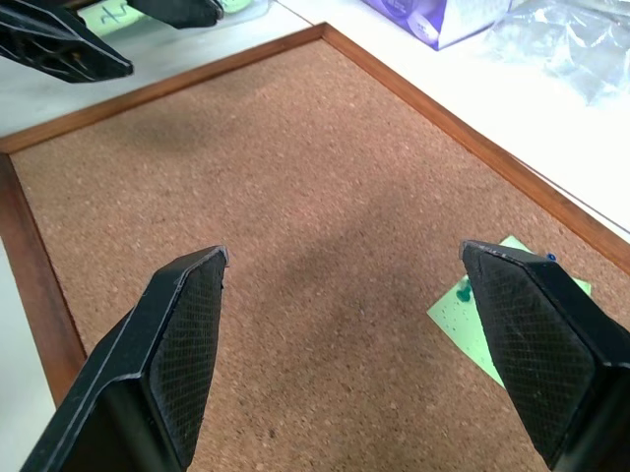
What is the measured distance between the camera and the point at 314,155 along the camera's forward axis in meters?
0.266

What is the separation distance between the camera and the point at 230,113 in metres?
0.289

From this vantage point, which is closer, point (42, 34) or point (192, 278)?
point (192, 278)

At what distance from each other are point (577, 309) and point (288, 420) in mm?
140

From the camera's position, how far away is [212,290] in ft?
0.293

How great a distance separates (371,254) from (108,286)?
14.6 cm

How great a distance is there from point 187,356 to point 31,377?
0.550 ft

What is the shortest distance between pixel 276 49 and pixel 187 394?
325 mm

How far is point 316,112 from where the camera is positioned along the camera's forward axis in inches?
11.51

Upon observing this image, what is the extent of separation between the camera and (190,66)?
0.338m

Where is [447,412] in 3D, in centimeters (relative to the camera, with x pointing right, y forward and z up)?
(6.3, 17.5, -8.1)

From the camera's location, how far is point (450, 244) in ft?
0.743

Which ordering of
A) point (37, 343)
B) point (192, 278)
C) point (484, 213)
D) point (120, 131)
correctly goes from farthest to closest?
1. point (120, 131)
2. point (484, 213)
3. point (37, 343)
4. point (192, 278)

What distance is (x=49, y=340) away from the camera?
0.191 meters

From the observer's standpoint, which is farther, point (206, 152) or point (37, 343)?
point (206, 152)

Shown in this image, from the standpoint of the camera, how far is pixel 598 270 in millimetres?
219

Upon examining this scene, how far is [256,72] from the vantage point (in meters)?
0.320

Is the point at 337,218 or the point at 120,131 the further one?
the point at 120,131

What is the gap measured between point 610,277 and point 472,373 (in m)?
0.106

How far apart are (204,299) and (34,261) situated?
0.186m

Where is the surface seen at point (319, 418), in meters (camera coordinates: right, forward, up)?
(0.004, 0.173, -0.083)

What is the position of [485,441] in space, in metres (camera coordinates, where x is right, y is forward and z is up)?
(0.078, 0.169, -0.091)

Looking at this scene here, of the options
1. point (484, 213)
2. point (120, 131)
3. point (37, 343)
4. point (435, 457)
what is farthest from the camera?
point (120, 131)
